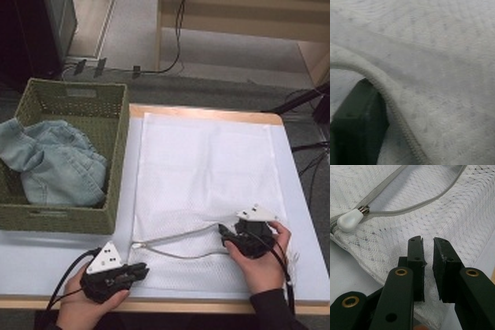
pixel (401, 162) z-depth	100 millimeters
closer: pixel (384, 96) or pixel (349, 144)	pixel (349, 144)
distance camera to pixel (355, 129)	72 millimeters
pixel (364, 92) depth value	90 millimeters
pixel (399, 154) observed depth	101 millimeters
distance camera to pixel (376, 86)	94 millimeters
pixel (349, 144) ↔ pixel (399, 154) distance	33 millimeters
